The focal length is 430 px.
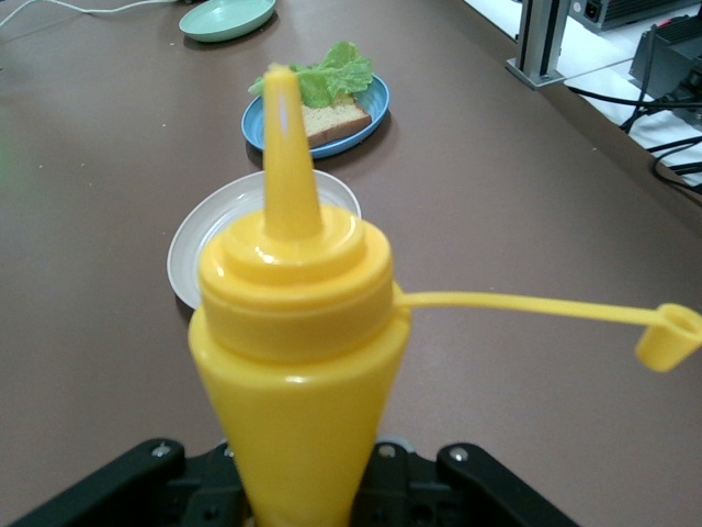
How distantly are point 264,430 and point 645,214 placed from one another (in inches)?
17.10

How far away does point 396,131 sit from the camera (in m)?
0.537

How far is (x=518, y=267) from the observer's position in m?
0.379

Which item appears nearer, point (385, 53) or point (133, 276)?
point (133, 276)

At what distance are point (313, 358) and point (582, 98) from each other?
57.4cm

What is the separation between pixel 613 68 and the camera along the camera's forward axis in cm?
55.5

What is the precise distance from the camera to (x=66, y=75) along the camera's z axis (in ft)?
2.765

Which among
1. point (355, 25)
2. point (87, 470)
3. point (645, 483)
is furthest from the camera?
point (355, 25)

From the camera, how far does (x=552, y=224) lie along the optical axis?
40.3 cm

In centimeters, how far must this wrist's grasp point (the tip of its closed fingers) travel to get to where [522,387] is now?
20.3

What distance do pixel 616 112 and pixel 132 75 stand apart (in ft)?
2.629

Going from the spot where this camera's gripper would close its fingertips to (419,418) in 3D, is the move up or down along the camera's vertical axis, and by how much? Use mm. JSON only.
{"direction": "down", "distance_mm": 53}

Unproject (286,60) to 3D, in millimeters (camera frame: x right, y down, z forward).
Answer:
(-113, -346, 715)

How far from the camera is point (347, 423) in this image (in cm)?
8.0

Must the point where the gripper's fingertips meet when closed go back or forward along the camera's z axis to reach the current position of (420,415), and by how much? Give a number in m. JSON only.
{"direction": "forward", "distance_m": 0.148}

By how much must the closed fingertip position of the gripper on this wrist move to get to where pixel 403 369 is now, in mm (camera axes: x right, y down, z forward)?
(50, 23, 173)

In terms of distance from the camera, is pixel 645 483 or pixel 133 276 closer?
pixel 645 483

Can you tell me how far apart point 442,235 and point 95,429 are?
13.78 inches

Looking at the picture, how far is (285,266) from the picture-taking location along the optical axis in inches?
2.74

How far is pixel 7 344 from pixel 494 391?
467 millimetres

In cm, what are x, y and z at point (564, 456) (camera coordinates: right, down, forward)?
(14.0, 12.7, 27.9)

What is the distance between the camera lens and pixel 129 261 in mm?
469

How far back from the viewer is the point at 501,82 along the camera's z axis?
56.7 cm

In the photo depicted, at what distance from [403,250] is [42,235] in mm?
453

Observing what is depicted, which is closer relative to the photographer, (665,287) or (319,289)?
(319,289)

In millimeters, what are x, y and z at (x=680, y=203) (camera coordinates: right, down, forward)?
(306, -58, 394)

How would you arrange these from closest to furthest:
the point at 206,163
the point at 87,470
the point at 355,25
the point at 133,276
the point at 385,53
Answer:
the point at 87,470
the point at 133,276
the point at 206,163
the point at 385,53
the point at 355,25
